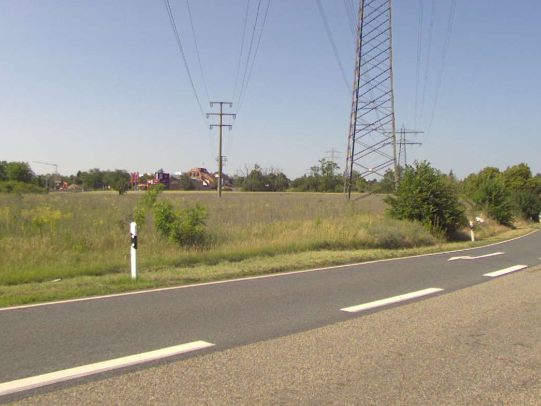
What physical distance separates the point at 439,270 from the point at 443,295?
388 cm

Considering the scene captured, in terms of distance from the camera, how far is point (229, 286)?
374 inches

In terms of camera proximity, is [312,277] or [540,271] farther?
[540,271]

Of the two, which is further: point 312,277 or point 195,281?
point 312,277

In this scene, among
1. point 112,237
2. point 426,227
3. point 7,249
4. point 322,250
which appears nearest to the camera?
point 7,249

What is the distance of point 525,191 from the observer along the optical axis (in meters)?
72.7

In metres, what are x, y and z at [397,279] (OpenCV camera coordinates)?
(2.60, 1.53, 10.88)

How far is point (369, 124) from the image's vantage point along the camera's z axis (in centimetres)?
6315

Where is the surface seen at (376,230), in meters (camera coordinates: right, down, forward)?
(4.25, 1.05, 21.36)

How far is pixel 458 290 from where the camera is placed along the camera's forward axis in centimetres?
974

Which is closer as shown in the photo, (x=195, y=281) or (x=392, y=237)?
(x=195, y=281)

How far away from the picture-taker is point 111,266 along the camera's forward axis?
11311 millimetres

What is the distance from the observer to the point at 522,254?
18.1 meters

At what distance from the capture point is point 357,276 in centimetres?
1122

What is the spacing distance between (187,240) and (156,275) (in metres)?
4.82

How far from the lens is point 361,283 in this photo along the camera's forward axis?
33.9 feet

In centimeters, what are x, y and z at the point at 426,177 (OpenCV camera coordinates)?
(850, -136, 2903)

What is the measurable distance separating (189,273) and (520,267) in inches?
332

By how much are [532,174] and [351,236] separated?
238 ft

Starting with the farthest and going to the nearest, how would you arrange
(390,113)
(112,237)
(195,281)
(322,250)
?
(390,113), (322,250), (112,237), (195,281)

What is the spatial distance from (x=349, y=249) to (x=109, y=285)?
1027 centimetres

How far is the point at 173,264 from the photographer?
12296 millimetres

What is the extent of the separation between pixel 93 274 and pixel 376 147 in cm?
5519
